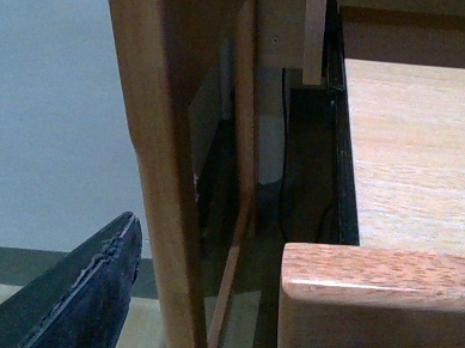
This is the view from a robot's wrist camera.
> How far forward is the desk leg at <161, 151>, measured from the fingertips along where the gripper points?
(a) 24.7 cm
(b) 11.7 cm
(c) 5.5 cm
a
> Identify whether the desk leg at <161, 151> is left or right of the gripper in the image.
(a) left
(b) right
a
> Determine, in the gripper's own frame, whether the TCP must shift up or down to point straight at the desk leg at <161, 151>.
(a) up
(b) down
b
